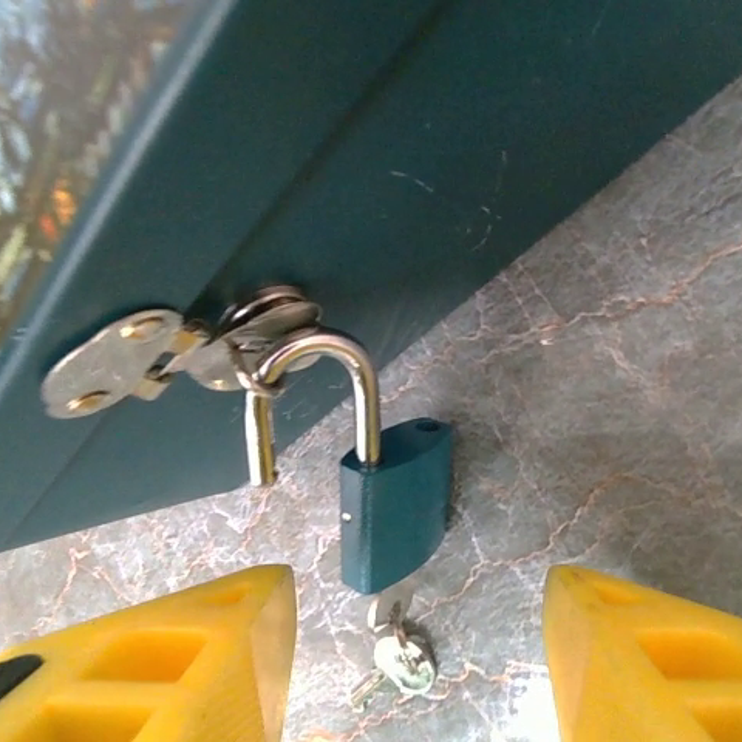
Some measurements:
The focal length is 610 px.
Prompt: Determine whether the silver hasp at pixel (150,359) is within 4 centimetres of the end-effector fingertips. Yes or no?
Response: no

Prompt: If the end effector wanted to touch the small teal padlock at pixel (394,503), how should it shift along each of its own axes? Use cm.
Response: left: 0.5 centimetres, up: 0.4 centimetres and forward: 1.6 centimetres

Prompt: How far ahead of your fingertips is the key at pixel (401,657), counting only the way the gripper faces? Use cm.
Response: 2.1 centimetres

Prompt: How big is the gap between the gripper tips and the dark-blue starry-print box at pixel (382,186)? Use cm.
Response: 6.1 centimetres

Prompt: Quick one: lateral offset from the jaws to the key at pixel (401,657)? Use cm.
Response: left: 0.4 centimetres

